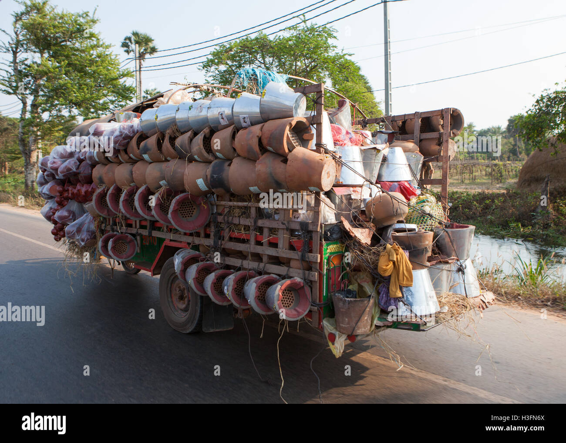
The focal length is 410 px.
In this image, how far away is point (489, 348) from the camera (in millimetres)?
4398

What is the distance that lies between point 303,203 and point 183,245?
1994mm

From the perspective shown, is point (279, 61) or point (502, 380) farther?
point (279, 61)

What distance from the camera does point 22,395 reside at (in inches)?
138

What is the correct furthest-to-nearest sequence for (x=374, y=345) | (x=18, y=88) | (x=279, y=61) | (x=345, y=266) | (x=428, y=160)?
(x=18, y=88), (x=279, y=61), (x=428, y=160), (x=374, y=345), (x=345, y=266)

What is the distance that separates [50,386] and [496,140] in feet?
29.2

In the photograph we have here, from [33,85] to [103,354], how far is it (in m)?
23.0

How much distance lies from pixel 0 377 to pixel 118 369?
1077 millimetres

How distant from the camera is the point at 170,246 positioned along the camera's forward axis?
517 centimetres

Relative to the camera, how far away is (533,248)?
35.5 feet

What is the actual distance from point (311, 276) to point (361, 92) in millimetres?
15895

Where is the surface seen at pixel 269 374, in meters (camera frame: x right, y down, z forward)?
(-0.13, 1.47, 3.90)

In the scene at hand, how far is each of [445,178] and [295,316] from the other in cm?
286

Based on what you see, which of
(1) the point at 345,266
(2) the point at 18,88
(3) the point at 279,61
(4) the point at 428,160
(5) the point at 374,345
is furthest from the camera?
(2) the point at 18,88

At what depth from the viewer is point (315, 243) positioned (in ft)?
11.1

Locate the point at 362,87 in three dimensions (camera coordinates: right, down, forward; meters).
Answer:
(3.78, -6.36, 19.20)

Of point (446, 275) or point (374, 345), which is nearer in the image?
point (446, 275)

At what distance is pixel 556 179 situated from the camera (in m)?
14.0

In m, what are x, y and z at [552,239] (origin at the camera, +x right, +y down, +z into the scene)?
(7.60, 0.51, 11.43)

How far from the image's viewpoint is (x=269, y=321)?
5.30m

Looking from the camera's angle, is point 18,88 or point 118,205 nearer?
point 118,205

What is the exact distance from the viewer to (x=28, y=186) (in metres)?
25.1

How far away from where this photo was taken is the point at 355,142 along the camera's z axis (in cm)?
443
